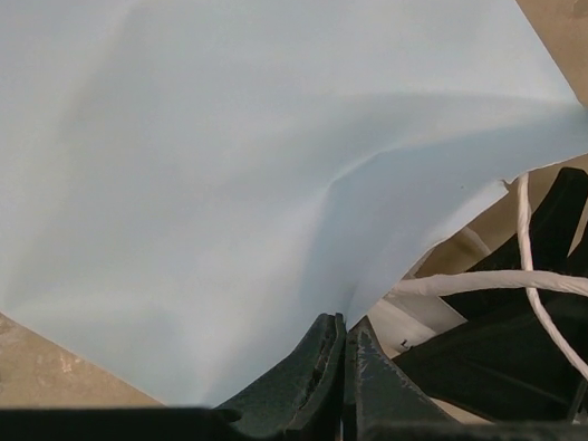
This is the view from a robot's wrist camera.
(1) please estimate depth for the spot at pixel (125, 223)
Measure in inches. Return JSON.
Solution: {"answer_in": 10.4}
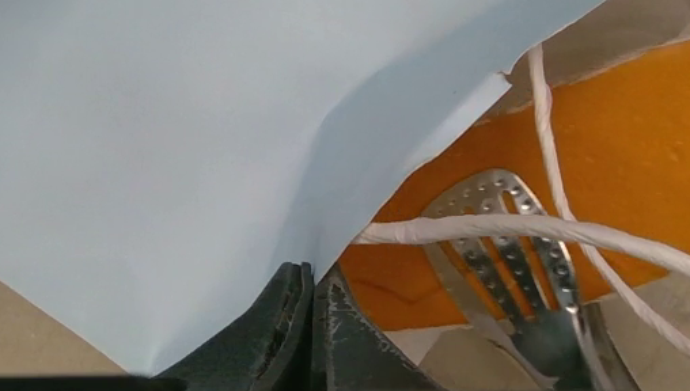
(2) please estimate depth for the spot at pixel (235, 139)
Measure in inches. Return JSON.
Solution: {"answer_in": 7.9}
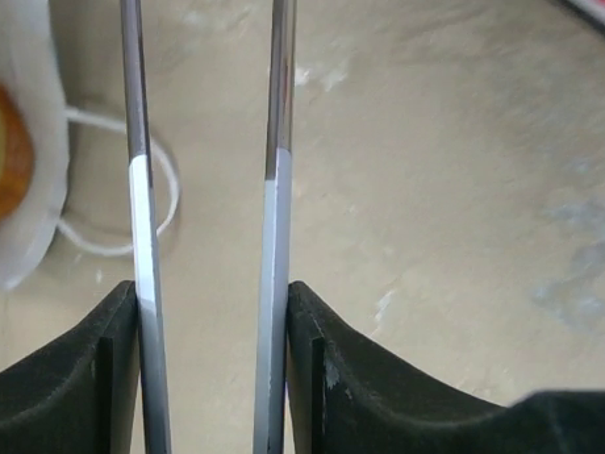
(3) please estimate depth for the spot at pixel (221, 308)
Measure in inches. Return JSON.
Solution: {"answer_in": 13.0}
